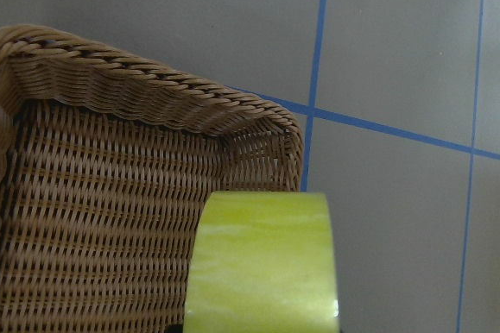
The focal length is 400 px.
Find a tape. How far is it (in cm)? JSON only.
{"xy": [262, 268], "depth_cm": 13.7}
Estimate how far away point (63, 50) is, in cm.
22.4
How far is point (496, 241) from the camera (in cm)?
72.9
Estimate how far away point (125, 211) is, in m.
0.30
